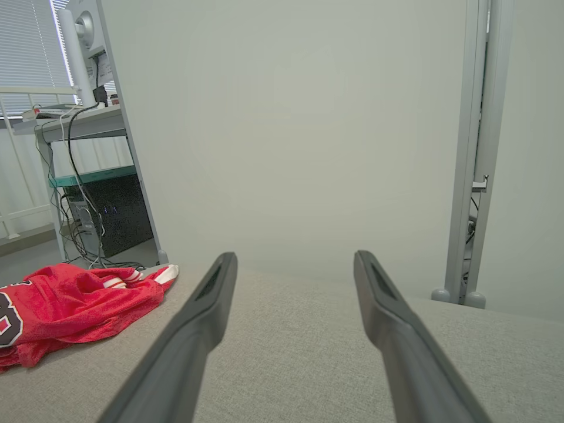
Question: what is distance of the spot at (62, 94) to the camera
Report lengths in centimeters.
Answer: 256.3 centimeters

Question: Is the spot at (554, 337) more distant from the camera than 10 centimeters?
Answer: Yep

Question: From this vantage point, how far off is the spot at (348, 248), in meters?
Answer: 0.738 meters

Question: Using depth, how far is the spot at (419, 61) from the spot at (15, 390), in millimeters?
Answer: 796 millimeters

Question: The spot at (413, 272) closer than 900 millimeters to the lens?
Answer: Yep

